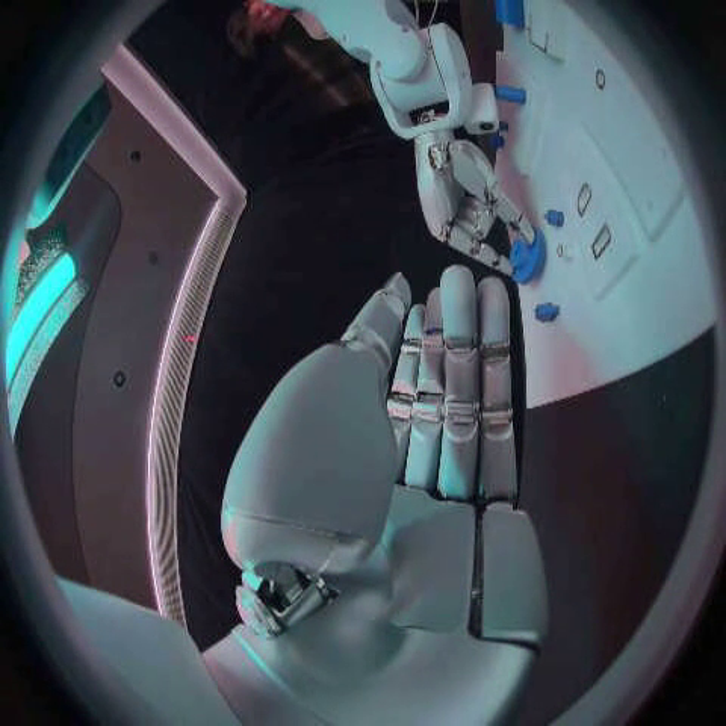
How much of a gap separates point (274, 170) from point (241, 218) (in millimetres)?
390

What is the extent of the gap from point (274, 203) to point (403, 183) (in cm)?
82.3

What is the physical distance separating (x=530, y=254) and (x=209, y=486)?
45.93 inches

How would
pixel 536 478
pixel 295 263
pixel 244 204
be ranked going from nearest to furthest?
pixel 536 478, pixel 295 263, pixel 244 204

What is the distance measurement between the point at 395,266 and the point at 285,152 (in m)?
1.24

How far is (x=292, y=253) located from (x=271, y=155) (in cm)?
93.1

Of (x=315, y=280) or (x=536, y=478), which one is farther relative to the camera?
(x=315, y=280)

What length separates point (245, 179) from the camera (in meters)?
1.26

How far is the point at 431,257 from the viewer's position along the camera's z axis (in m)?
0.66

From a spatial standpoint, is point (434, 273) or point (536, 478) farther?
point (434, 273)

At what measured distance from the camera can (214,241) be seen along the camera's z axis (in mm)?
1071

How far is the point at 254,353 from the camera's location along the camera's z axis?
780mm

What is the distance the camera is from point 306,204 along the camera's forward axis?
3.122 feet

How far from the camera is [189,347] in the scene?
0.90 metres

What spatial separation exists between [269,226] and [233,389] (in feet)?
2.53

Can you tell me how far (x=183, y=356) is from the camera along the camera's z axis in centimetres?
86.2

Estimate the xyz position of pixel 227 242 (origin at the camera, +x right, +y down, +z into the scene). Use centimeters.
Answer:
(-97.5, -68.6, 114.9)

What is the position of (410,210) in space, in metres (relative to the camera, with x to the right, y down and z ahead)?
(0.182, -0.504, 0.739)

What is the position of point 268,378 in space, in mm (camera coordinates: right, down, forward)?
(-370, 44, 724)

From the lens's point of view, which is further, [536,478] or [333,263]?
[333,263]

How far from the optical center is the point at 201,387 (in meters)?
0.85

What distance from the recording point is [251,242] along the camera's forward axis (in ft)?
3.39

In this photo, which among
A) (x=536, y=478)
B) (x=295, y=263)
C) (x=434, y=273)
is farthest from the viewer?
(x=295, y=263)
